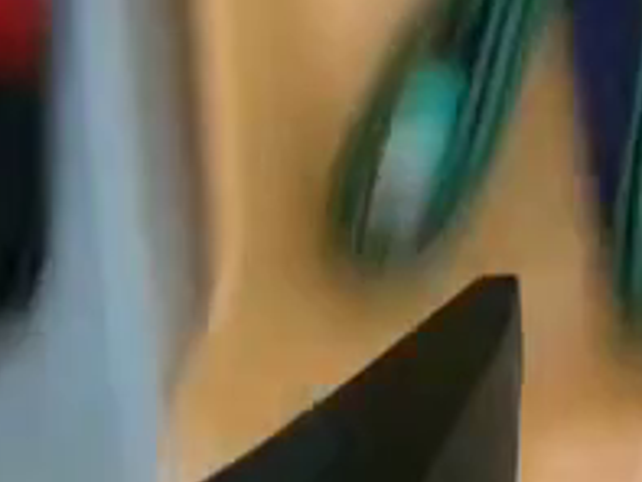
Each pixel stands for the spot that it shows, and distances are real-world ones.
the spot at (x=402, y=350) / the spot at (x=461, y=408) distance ... 0.013 m
which farther the spot at (x=461, y=408) vs the spot at (x=425, y=112) ... the spot at (x=425, y=112)
the spot at (x=255, y=359) depth from viewpoint ... 0.194 m
nearer item, the spot at (x=402, y=350) vs the spot at (x=1, y=79) ... the spot at (x=402, y=350)
the spot at (x=363, y=92) depth value ... 0.213 m
the spot at (x=343, y=14) distance to camera ... 0.212 m
